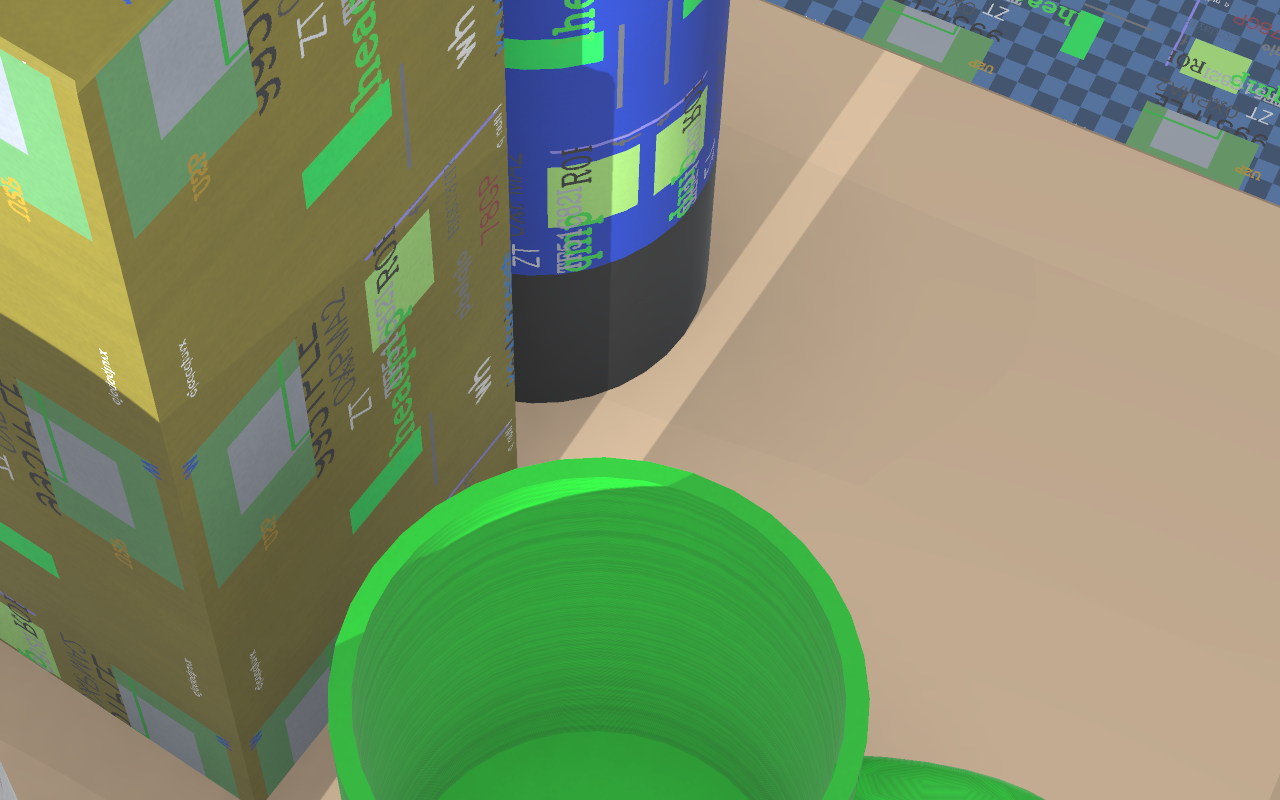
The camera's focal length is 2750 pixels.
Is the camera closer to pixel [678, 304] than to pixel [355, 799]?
no
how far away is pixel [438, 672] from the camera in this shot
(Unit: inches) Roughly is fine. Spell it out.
sixteen inches
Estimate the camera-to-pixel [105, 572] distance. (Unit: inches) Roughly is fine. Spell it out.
fifteen inches
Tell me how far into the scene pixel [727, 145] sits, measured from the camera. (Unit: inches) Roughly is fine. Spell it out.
twenty inches
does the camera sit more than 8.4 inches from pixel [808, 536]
yes
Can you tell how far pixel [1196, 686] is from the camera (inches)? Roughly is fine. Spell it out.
eighteen inches
